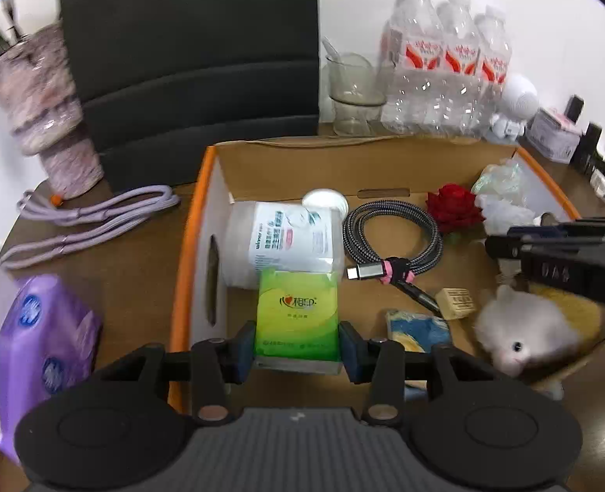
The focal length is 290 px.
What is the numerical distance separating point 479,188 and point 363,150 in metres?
0.117

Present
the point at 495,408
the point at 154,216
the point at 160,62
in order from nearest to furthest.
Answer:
the point at 495,408, the point at 160,62, the point at 154,216

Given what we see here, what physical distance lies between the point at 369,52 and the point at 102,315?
42.9 centimetres

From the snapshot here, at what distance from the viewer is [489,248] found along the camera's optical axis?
0.607 ft

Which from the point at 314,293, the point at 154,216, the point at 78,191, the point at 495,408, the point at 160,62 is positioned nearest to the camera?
the point at 495,408

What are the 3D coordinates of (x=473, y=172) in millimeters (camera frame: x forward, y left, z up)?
(264, -181, 79)

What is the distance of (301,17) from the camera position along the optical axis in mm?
197

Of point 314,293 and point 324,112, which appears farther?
point 324,112

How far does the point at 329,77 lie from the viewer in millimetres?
328

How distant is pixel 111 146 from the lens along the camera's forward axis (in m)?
0.251

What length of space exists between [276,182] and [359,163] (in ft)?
0.256

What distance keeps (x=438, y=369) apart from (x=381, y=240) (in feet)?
0.583

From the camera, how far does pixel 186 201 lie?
283 millimetres

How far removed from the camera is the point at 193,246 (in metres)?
0.159

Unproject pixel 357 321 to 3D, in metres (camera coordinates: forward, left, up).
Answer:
(0.200, -0.039, -0.054)

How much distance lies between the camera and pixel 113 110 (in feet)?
0.737

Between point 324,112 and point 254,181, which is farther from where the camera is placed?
point 324,112

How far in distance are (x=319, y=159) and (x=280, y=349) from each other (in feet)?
0.567

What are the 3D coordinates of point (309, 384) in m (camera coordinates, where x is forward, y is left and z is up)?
(0.172, -0.005, -0.089)

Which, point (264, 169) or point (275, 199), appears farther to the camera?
point (275, 199)

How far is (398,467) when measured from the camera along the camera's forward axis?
0.131 feet

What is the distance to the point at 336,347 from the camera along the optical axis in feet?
0.458

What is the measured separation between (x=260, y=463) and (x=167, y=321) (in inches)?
7.29
